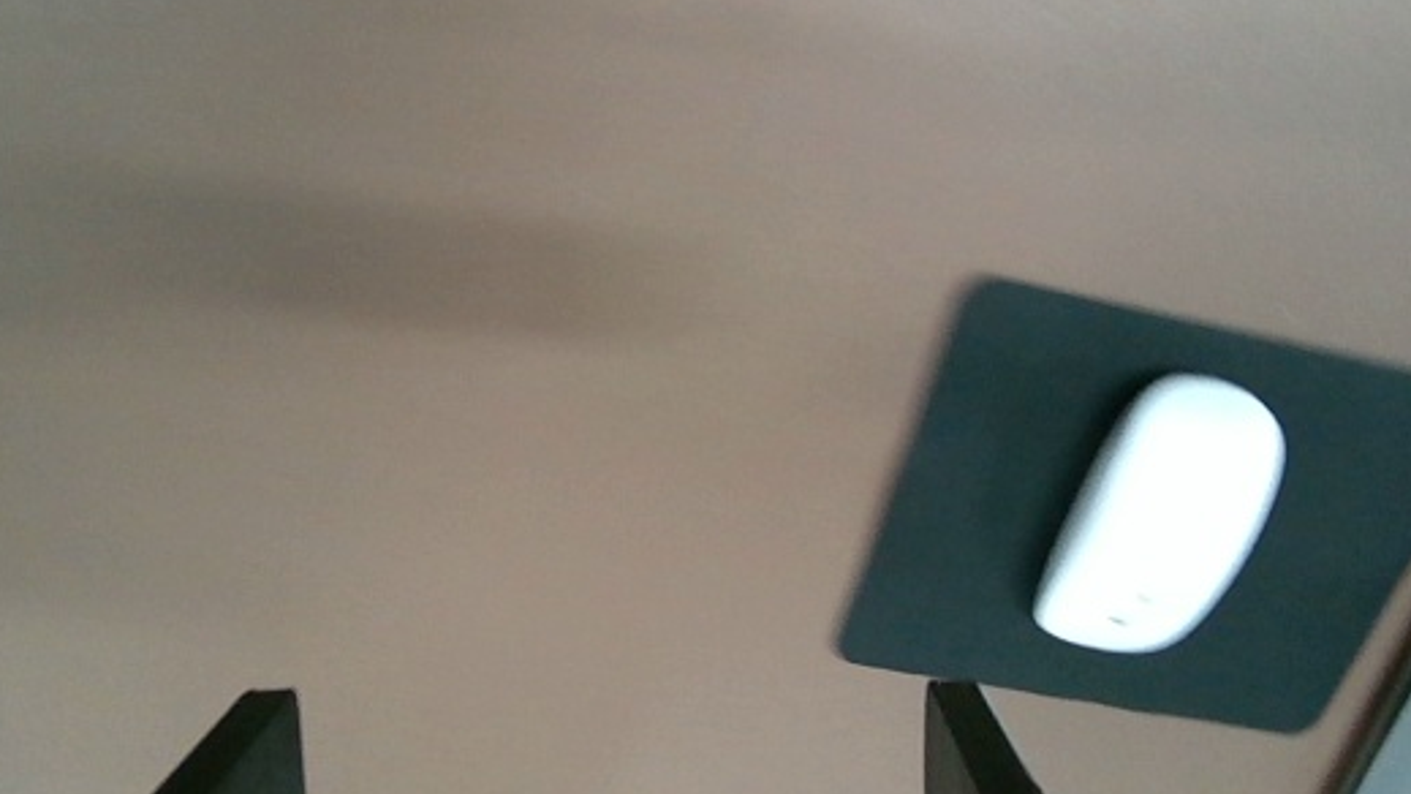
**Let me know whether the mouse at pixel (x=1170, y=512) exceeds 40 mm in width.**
yes

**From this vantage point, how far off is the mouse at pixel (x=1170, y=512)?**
0.346 m

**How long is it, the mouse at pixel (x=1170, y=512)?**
0.105 m

